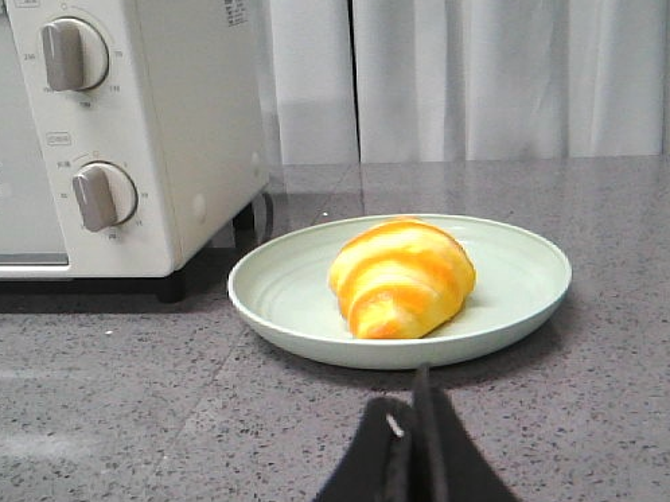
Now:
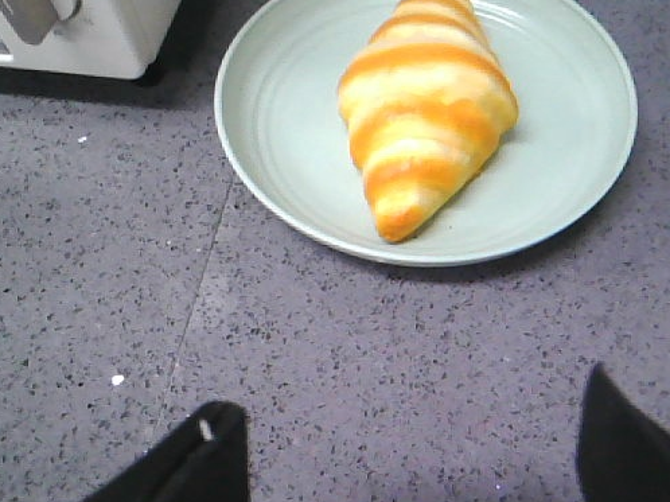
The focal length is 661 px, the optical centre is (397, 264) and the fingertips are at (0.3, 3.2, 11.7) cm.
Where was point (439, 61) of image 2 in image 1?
[406, 228]
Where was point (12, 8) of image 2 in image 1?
[87, 199]
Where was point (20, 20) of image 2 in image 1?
[90, 210]
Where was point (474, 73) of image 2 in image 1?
[434, 234]
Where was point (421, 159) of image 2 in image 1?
[396, 286]
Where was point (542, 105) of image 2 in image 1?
[499, 290]
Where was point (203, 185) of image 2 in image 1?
[210, 349]
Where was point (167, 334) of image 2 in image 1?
[160, 438]
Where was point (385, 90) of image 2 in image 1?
[366, 251]
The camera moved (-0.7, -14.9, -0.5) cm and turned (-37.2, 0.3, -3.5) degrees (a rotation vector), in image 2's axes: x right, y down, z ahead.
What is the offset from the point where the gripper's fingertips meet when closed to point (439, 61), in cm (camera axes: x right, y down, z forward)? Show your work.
In image 1: (406, 228)
Lens distortion: small
Without the rotation = (406, 228) rotated by (37.2, -0.3, 3.5) degrees = (424, -296)
Parallax in y = -296 - 61 = -357 px
Pixels from centre = -296 - 264 = -560 px
Depth = (focal length * move down - pixels from centre * move ahead) / parallax = (661 * (-14.9) - (-560) * (-0.5)) / (-357) = (-9848.9 - 280) / (-357) = -10128.9 / (-357) = 28.4 cm
Right of the camera = (x - centre x) * depth / focal length = (439 - 397) * 28.4 / 661 = 1.8 cm
Down from the camera = (y - centre y) * depth / focal length = (61 - 264) * 28.4 / 661 = -8.7 cm
From the fingertips = (right, down, depth) - fingertips = (1.8, -8.7, 28.4) - (0.3, 3.2, 11.7) = (1.5, -11.9, 16.7) cm
Between the fingers? no
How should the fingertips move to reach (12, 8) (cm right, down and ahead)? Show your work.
In image 1: (87, 199)
Lens distortion: small
Without the rotation = (87, 199) rotated by (37.2, -0.3, 3.5) degrees = (-11, -381)
Parallax in y = -381 - 8 = -389 px
Pixels from centre = -381 - 264 = -645 px
Depth = (focal length * move down - pixels from centre * move ahead) / parallax = (661 * (-14.9) - (-645) * (-0.5)) / (-389) = (-9848.9 - 322.5) / (-389) = -10171.4 / (-389) = 26.1 cm
Right of the camera ≈ -15.0 cm
Down from the camera ≈ -10.0 cm
From the fingertips = (right, down, depth) - fingertips = (-15.0, -10.0, 26.1) - (0.3, 3.2, 11.7) = (-15.3, -13.2, 14.4) cm
Between the fingers? no
